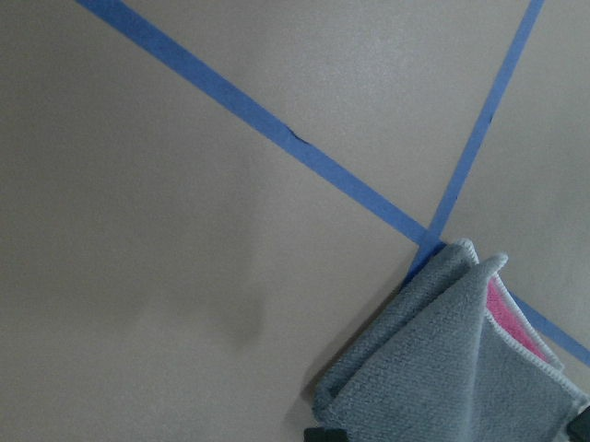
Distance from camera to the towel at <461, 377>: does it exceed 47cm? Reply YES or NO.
NO
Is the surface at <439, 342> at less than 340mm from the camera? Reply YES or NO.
YES
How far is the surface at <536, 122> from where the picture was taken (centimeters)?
27.1cm
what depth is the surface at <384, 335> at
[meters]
0.219m
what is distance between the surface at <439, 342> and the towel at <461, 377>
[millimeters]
25mm
